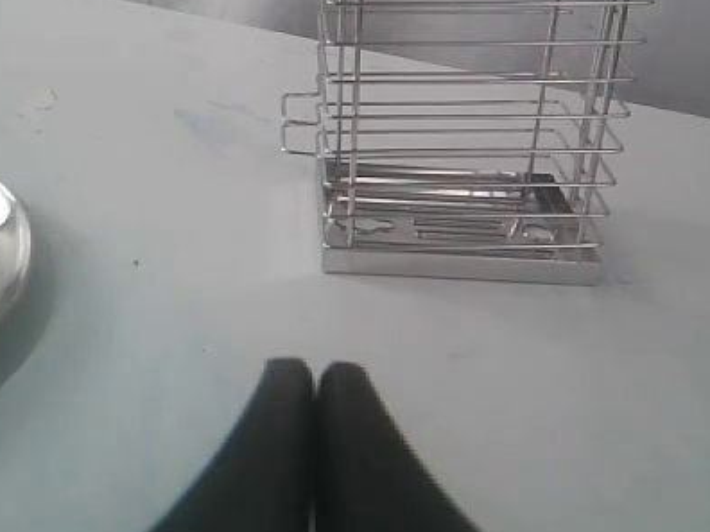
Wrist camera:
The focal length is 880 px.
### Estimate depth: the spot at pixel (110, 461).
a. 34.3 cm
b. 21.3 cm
a. 34.3 cm

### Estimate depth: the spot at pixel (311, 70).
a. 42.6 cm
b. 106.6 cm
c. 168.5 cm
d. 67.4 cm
d. 67.4 cm

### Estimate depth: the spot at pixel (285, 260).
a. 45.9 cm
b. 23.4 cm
a. 45.9 cm

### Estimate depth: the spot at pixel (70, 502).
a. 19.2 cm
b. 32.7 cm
b. 32.7 cm

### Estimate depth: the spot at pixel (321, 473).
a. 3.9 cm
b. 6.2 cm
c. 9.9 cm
c. 9.9 cm

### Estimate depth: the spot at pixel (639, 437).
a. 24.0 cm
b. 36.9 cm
b. 36.9 cm

